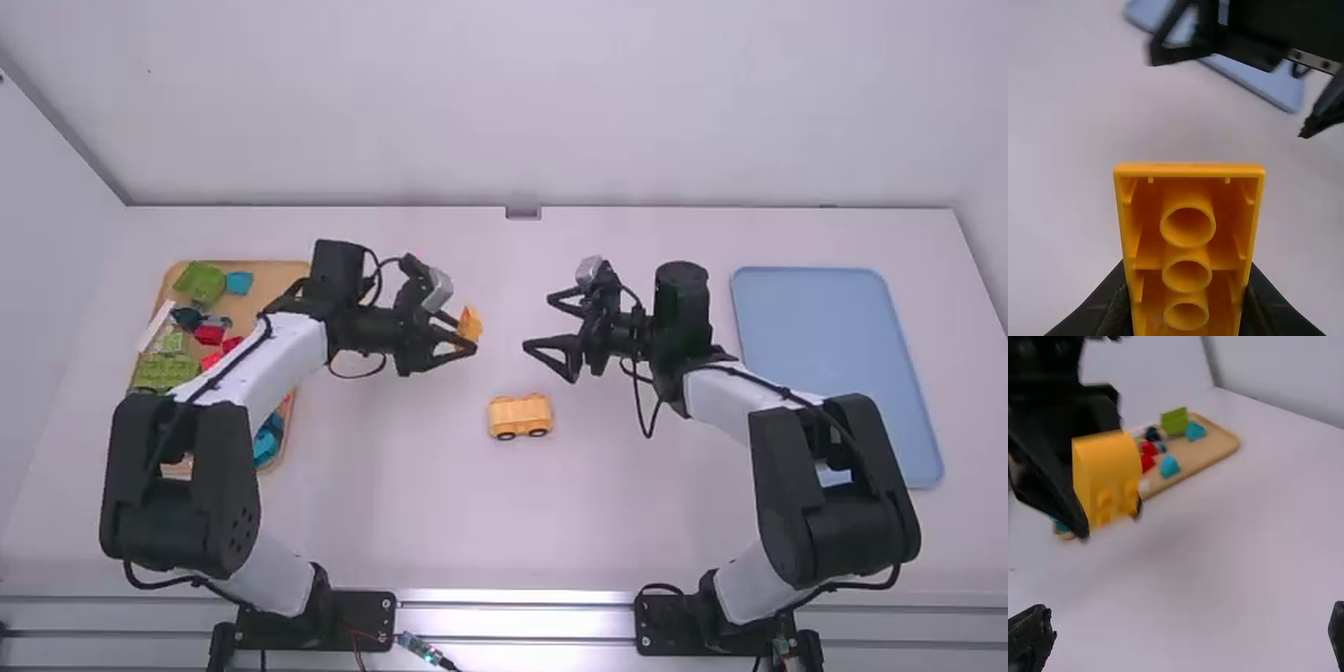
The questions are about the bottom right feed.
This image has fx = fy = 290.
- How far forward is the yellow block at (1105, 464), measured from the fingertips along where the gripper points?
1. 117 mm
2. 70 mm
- 2
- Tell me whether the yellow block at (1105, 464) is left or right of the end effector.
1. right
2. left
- 2
